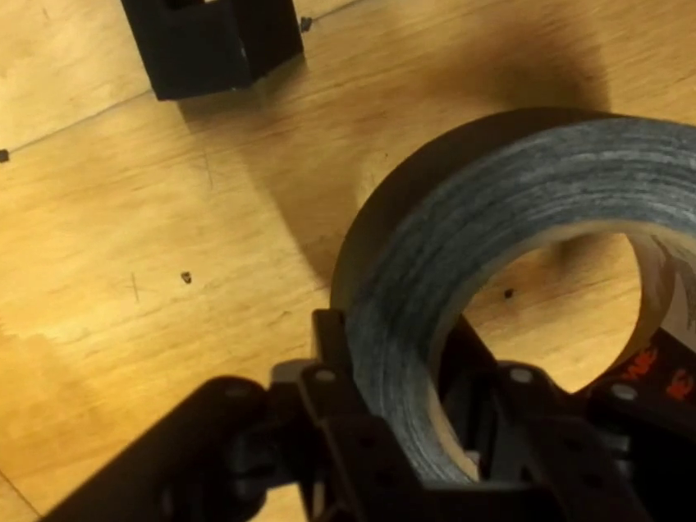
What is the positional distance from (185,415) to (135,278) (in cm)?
16.2

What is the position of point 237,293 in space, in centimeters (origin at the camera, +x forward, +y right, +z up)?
(26.6, -5.0, -1.5)

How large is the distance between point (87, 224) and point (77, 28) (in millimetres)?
77

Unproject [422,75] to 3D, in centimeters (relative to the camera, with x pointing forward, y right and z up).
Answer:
(23.3, 2.7, 7.0)

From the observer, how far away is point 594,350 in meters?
0.303

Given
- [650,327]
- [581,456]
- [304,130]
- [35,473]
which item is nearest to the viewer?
[581,456]

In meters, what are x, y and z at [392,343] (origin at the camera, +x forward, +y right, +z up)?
(0.155, 0.011, -0.021)

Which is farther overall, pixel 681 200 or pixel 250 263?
pixel 250 263

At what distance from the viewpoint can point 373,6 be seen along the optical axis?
0.718ft

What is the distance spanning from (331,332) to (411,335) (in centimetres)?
2.1

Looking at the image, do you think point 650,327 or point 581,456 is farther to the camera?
point 650,327

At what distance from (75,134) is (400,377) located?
158 mm

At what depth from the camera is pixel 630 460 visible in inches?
4.85

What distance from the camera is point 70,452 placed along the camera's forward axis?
11.64 inches

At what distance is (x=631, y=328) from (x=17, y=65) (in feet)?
0.945

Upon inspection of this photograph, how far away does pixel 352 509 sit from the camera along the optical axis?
0.083 m

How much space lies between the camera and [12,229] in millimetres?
239

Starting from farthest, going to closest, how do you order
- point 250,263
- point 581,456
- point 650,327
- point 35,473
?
point 35,473 → point 250,263 → point 650,327 → point 581,456

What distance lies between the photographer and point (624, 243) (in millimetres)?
278

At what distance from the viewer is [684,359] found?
193mm

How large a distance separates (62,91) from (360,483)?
195 mm

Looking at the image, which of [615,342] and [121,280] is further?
[615,342]

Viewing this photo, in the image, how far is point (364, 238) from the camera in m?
0.169
